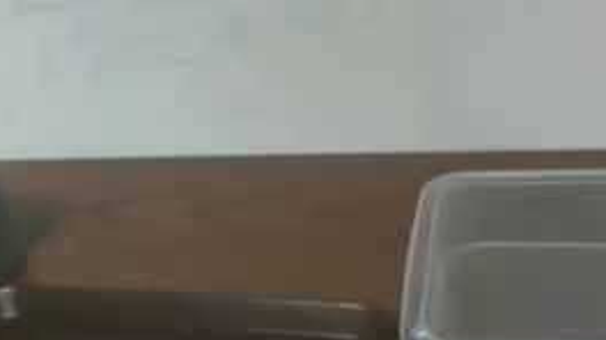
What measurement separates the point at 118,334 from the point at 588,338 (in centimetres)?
25.3

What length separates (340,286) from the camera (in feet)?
1.45

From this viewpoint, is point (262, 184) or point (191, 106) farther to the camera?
point (191, 106)

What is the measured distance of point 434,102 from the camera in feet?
1.93

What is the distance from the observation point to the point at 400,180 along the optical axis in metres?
0.56

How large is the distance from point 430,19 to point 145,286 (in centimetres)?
28.1

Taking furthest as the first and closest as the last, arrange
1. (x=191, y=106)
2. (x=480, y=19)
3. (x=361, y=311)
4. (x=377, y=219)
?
(x=191, y=106) > (x=480, y=19) > (x=377, y=219) > (x=361, y=311)

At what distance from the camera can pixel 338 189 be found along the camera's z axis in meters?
0.56

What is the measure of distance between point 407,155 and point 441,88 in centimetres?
5.7

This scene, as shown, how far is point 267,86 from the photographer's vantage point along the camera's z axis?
61.3 cm

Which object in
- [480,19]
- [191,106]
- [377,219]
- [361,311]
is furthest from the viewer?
[191,106]

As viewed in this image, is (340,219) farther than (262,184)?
No

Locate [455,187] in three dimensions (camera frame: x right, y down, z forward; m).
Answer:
(0.065, 0.008, 0.327)

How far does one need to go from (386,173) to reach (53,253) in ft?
0.83

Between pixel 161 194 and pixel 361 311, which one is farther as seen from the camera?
pixel 161 194

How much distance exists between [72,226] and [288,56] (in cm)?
21.4

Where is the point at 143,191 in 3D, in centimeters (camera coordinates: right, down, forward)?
(-13.1, 1.8, 60.3)

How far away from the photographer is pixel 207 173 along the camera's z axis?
2.022ft

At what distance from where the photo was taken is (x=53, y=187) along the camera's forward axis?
631 mm

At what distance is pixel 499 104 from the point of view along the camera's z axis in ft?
1.90

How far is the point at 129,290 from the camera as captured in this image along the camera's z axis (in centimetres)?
44.7

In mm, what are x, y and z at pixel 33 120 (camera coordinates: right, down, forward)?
(-249, -46, 679)

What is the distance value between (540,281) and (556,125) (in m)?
0.25
